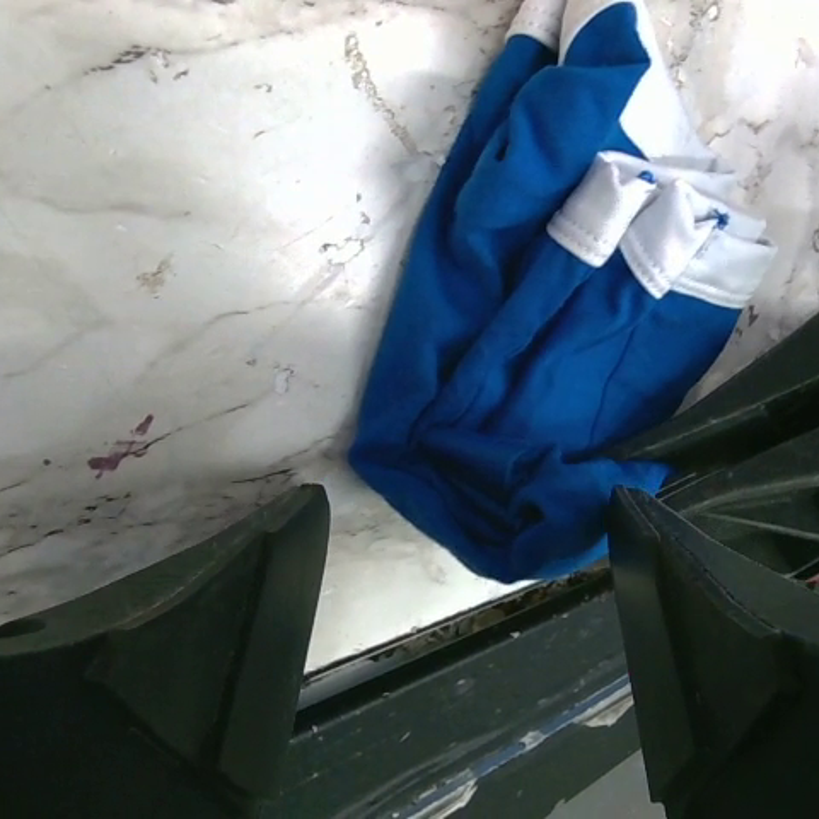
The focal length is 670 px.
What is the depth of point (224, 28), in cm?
11.1
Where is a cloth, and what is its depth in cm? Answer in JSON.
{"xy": [584, 268], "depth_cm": 15.6}
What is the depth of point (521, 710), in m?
0.266
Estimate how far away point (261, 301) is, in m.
0.134
